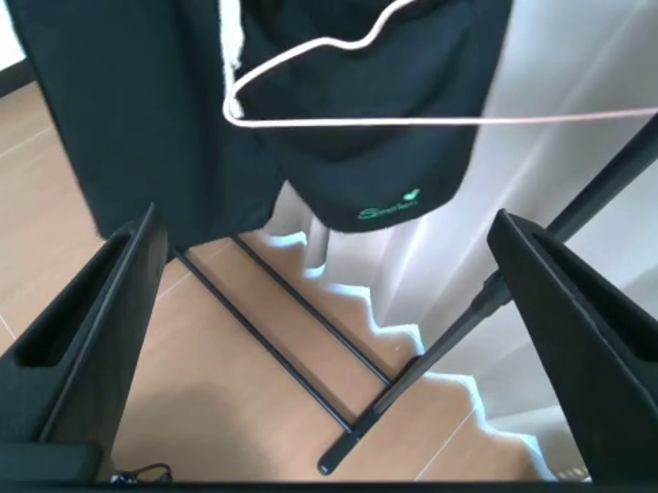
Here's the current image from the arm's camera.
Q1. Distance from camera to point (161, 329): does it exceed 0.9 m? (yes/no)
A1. yes

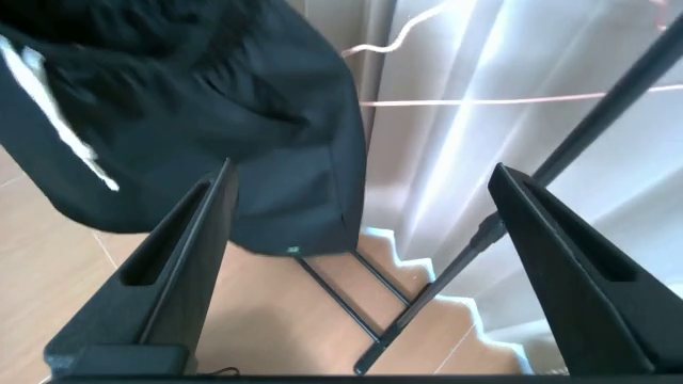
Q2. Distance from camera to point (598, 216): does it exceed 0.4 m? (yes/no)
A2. yes

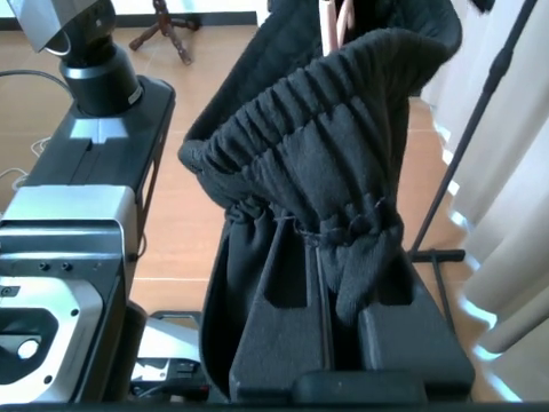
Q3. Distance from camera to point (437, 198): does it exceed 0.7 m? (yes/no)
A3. yes

